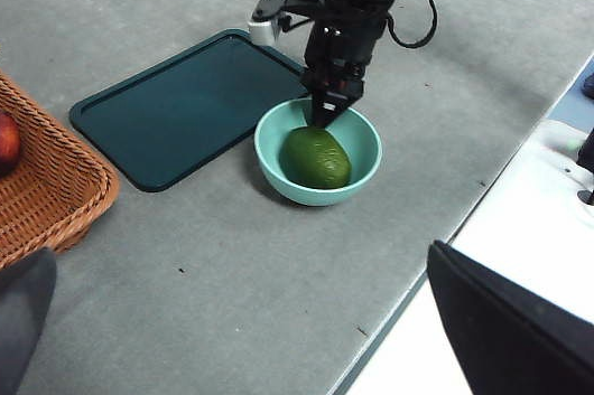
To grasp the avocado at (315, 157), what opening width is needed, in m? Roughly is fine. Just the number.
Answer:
0.08
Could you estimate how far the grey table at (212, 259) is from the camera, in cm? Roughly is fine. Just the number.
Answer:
46
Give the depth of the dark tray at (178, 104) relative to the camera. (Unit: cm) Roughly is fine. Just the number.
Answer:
60
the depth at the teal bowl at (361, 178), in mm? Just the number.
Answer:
482
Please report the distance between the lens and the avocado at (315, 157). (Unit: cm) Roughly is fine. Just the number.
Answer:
48
